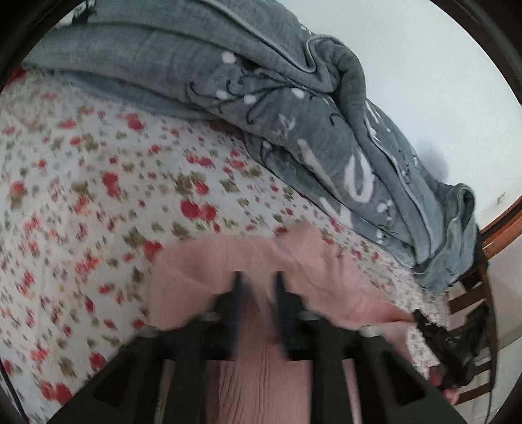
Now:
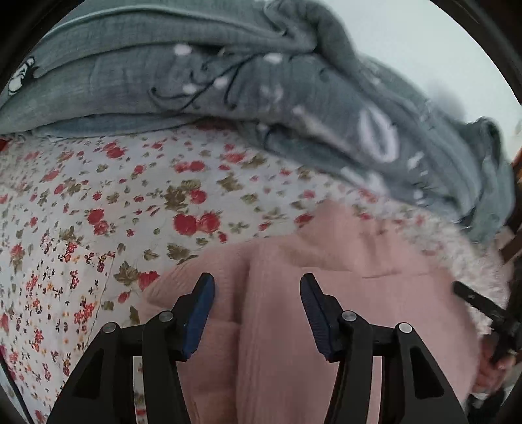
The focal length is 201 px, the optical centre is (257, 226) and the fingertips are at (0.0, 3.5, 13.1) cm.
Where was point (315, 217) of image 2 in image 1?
[290, 231]
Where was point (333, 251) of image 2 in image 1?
[299, 261]
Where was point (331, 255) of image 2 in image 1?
[297, 264]
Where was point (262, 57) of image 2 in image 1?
[289, 89]
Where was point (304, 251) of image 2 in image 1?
[277, 255]
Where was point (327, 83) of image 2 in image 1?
[332, 126]
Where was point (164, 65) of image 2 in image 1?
[210, 66]
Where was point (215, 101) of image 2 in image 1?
[238, 112]
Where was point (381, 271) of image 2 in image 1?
[333, 287]
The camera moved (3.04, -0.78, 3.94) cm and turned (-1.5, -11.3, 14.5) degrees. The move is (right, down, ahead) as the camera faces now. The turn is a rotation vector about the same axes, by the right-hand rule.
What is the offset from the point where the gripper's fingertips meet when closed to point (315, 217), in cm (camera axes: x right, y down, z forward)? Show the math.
In image 1: (290, 231)
Lens distortion: too large to triangulate
Estimated depth ≈ 19.3 cm
Right of the camera ≈ 5.8 cm
Down from the camera ≈ -0.9 cm
Offset = (right, down, depth) − fingertips = (5.8, -0.9, 19.3) − (0.0, 3.5, 13.1) = (5.8, -4.4, 6.2) cm
Is that point where the fingertips would close? no
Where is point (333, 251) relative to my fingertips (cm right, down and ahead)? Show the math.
In image 1: (299, 261)
Lens distortion: too large to triangulate
Estimated depth ≈ 17.2 cm
Right of the camera ≈ 6.8 cm
Down from the camera ≈ 2.2 cm
Offset = (right, down, depth) − fingertips = (6.8, 2.2, 17.2) − (0.0, 3.5, 13.1) = (6.8, -1.3, 4.1) cm
Is that point where the fingertips would close? no
